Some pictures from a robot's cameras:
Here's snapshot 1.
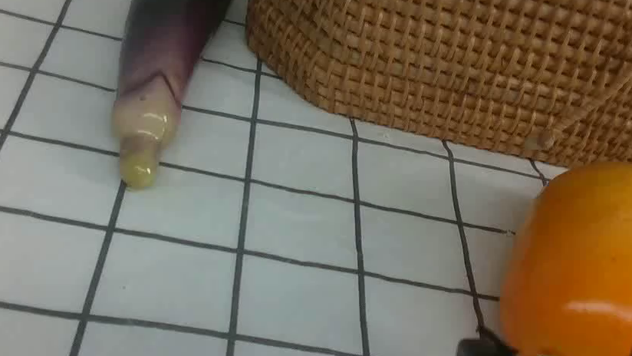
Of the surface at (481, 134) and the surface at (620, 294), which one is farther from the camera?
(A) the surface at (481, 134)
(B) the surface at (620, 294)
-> A
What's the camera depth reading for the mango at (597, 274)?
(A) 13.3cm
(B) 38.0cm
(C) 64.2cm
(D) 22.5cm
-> D
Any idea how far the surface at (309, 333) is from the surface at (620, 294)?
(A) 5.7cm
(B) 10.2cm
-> B
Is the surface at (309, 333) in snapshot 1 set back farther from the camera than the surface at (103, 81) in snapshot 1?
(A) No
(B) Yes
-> A
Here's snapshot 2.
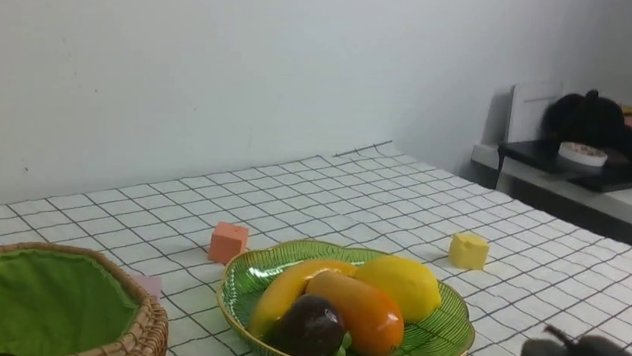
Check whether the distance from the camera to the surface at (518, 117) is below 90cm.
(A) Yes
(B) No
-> B
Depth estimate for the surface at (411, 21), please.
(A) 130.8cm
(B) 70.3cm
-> A
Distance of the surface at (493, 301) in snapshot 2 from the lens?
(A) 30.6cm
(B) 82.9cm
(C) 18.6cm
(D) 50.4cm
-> B
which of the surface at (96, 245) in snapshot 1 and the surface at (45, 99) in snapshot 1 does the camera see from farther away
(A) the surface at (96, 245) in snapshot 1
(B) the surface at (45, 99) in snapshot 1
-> B
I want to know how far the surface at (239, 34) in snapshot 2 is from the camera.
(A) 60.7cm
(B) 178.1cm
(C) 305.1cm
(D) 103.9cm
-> D
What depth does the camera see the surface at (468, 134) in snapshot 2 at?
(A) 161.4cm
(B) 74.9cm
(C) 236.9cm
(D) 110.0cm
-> A
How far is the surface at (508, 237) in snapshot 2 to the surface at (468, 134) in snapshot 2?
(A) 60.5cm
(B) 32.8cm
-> A
